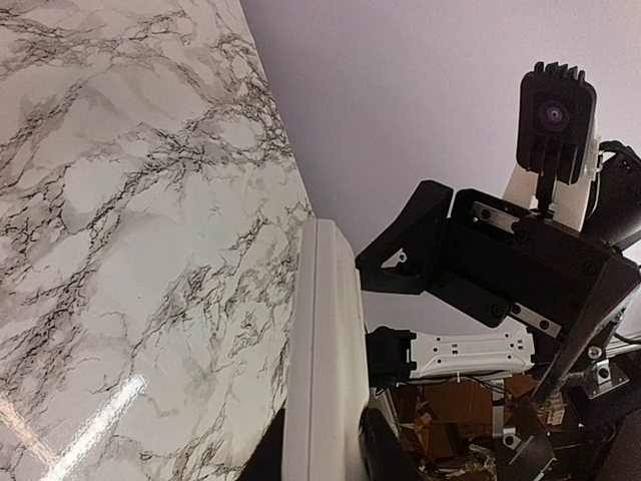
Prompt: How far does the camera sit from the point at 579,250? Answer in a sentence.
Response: Measured from the camera, the point at 579,250 is 13.3 centimetres away.

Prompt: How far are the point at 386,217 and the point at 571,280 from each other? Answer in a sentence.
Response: The distance separating the point at 386,217 and the point at 571,280 is roughly 50.1 centimetres.

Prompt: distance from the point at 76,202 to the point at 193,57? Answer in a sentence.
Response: In the real scene, the point at 76,202 and the point at 193,57 are separated by 25.6 centimetres, point to point.

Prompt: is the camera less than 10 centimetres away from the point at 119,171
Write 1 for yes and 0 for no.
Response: 0

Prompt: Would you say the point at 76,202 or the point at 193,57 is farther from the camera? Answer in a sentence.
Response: When the point at 76,202 and the point at 193,57 are compared by camera distance, the farther is the point at 193,57.

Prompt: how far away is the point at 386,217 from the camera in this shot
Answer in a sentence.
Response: The camera is separated from the point at 386,217 by 63.3 centimetres.

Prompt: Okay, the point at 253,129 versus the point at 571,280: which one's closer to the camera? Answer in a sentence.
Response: Looking at the point at 253,129 and the point at 571,280, the camera sits closer to the point at 571,280.

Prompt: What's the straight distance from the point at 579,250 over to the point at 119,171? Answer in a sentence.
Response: Going straight from the point at 579,250 to the point at 119,171 covers 33.5 centimetres.

